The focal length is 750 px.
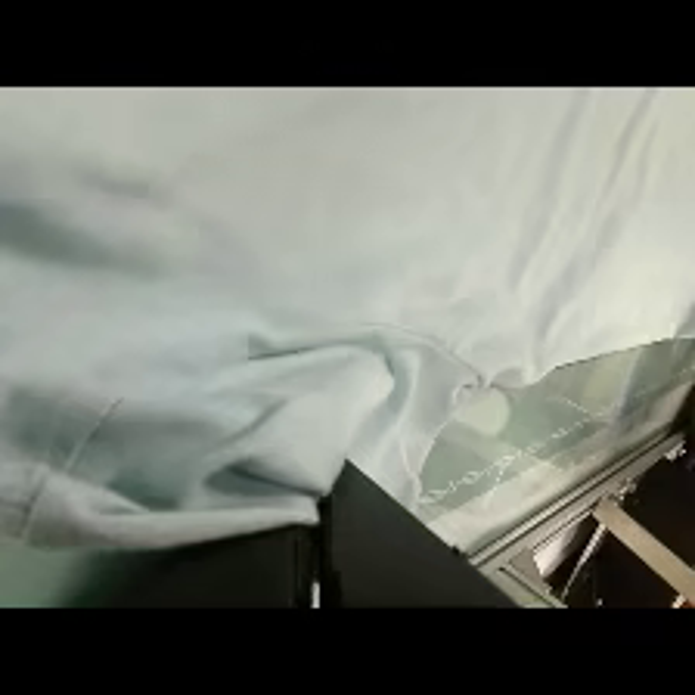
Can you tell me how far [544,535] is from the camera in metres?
0.527

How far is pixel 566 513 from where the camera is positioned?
535 mm

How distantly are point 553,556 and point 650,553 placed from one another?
0.253 ft

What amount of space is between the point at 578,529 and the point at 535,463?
0.633ft

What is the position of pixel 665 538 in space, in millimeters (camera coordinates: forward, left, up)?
(560, -257, -135)

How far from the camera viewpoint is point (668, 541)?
1.823ft

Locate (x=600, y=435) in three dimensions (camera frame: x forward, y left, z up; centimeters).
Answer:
(50.8, -18.8, -5.2)

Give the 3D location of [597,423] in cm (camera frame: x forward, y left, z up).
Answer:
(48.7, -17.9, -4.2)

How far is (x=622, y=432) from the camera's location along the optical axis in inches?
21.44

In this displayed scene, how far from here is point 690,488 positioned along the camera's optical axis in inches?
23.76

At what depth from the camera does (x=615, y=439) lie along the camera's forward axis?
0.545 meters

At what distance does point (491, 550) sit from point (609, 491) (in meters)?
0.166

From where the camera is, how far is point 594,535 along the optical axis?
2.062 feet

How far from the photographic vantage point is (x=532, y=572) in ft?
1.764

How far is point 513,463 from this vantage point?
408 millimetres
